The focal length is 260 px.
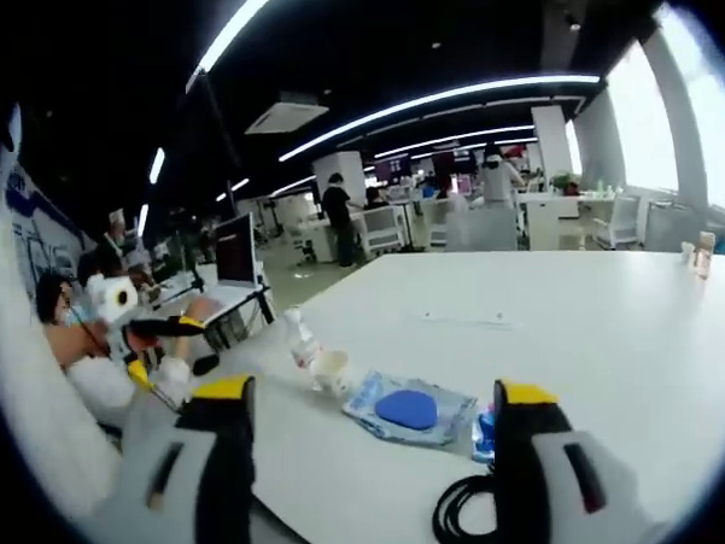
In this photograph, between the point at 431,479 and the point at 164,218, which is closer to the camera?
the point at 431,479

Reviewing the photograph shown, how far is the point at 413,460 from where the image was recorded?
28.2 centimetres

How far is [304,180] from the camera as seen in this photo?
5659 millimetres

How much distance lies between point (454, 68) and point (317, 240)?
3.760 meters

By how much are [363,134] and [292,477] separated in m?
6.087

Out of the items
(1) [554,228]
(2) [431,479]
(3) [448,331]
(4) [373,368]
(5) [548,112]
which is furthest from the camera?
(5) [548,112]

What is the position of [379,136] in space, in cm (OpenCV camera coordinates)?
(38.8, -328.4, 551.3)

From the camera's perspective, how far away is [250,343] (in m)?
0.738

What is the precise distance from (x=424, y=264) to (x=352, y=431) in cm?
85.2

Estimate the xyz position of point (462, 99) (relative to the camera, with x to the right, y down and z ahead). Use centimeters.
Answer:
(189.4, -333.2, 375.4)

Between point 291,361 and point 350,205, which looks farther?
point 350,205

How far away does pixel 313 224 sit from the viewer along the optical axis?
15.213 feet

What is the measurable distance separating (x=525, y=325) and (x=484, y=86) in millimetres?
3971

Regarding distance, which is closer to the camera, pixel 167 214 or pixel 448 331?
pixel 448 331

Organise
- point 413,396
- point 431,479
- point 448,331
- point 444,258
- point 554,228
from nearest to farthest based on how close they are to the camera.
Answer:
1. point 431,479
2. point 413,396
3. point 448,331
4. point 444,258
5. point 554,228

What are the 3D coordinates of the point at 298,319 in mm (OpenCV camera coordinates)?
(-118, 86, 449)

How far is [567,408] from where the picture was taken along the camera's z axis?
25.6 cm

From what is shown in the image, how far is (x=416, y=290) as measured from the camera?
2.826 ft

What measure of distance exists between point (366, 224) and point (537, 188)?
3723 millimetres

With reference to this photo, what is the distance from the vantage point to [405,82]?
9.667 feet

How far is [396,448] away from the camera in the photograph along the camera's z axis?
31.1 centimetres

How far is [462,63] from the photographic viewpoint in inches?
92.15

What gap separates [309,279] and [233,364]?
3.384 m
